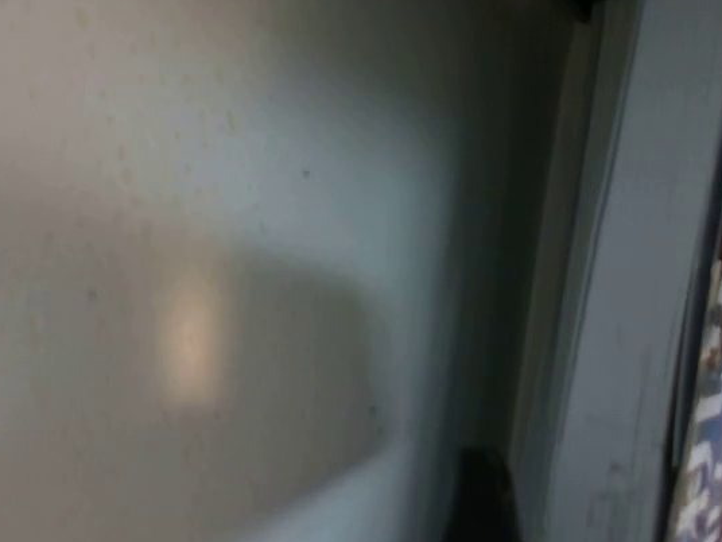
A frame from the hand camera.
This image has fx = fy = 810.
1. From the camera's point of view, is the surface at x=668, y=101 or the surface at x=159, y=173 farther away?
The surface at x=668, y=101.
2. What's the range from the camera to the surface at x=380, y=290, in cm? A rough figure will do.
14 cm.
3. For this image, is the surface at x=59, y=140 less than 4 cm away from the camera?
No.
4. Quick check: how far is the surface at x=59, y=140 from the surface at x=151, y=366, in cm? A rough figure will do.
3 cm.
5. Any idea how far the surface at x=160, y=332 is from the surface at x=276, y=95, in cm? A rough figure will do.
4 cm.
6. Report the depth value at the surface at x=160, y=332. Report lengths in cm. A rough figure will do.
9 cm.
7. How much distance separates the camera from the surface at x=276, y=95, in cm? A rough figure will do.
11 cm.
